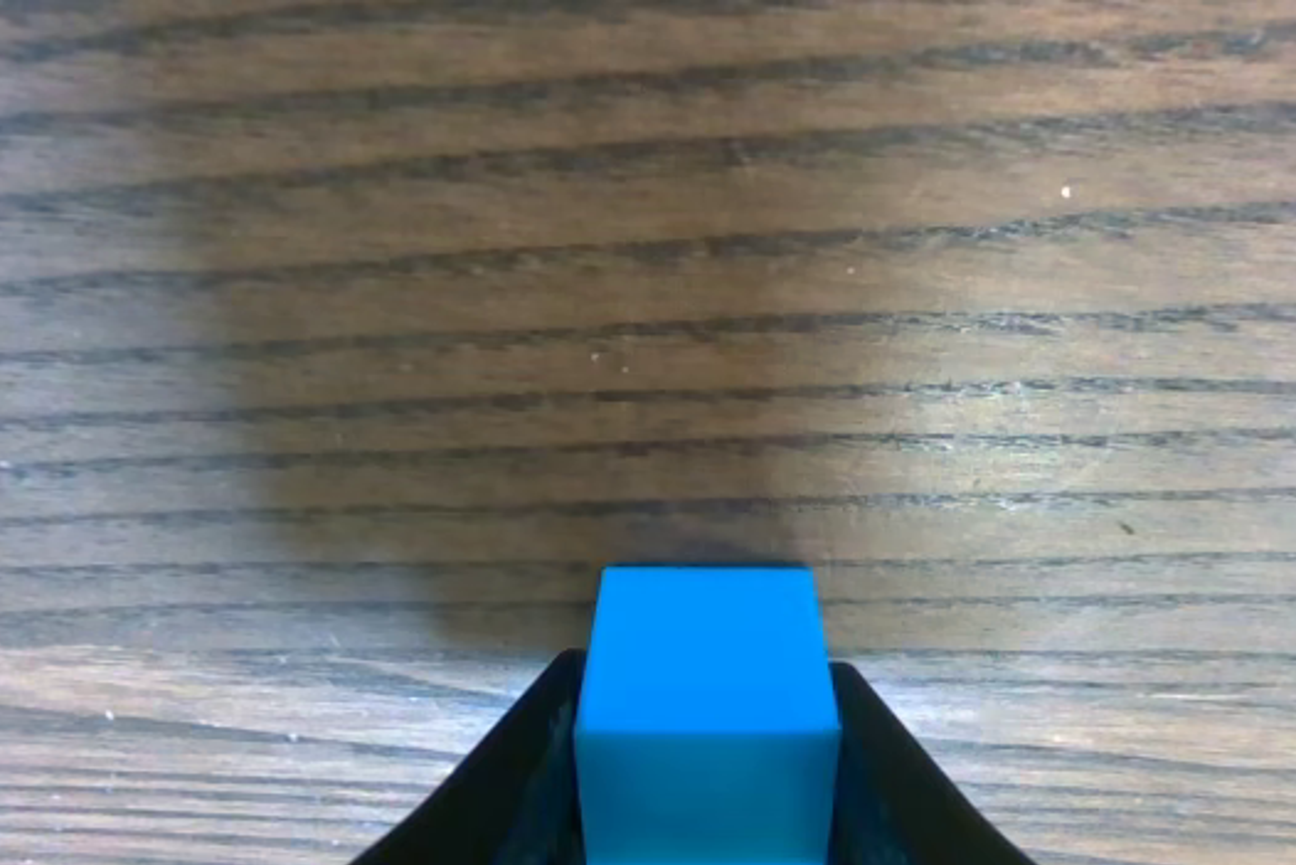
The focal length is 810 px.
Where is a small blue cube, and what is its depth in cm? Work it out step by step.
Position in the image: (708, 730)
Opposite edges: (577, 726), (838, 726)
Size in the image = 838 − 577 = 261 px
Physical size ≈ 2.5 cm
Distance from the camera = focal length × physical size / size in the image = 810 × 2.5 / 261 = 7.8 cm
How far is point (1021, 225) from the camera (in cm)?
8.3
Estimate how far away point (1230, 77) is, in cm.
7.7
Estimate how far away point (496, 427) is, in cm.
9.2
